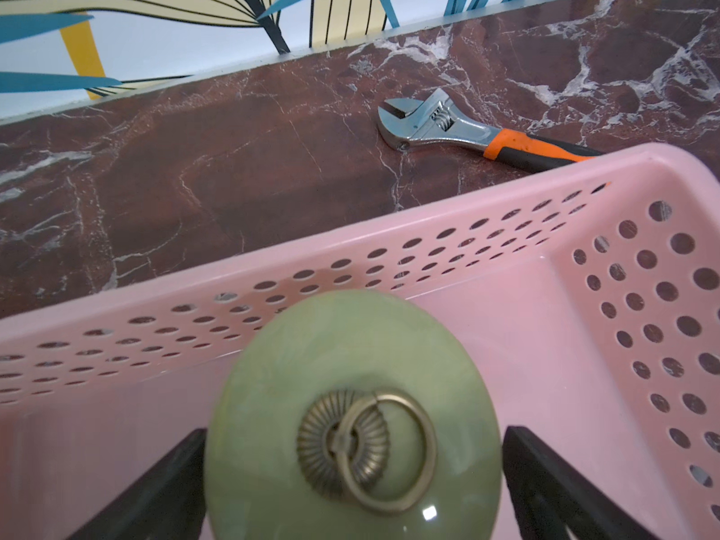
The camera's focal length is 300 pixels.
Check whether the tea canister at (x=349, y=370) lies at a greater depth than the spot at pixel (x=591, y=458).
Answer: No.
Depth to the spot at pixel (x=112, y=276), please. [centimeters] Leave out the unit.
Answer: 18.5
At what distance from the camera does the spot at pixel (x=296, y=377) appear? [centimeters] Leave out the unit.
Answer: 7.9
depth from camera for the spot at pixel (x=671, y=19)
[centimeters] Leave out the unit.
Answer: 28.3
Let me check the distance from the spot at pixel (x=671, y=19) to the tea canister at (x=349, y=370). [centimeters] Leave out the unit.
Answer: 43.5
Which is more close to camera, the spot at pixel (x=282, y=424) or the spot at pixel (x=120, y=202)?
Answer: spot at pixel (x=282, y=424)
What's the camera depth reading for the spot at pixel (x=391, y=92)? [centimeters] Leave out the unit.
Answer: 24.1
